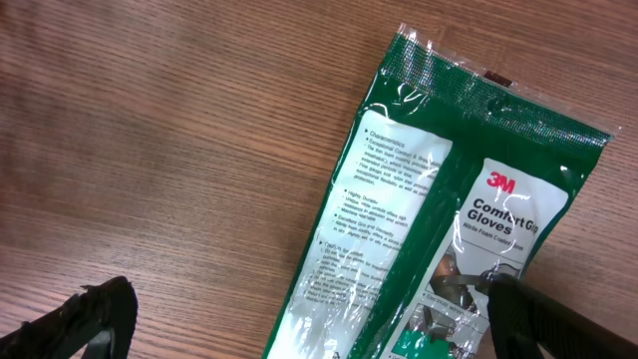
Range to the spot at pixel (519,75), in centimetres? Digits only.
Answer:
17.9
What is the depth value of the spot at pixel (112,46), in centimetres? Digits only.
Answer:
17.3
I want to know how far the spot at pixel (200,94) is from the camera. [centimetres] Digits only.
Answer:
17.9
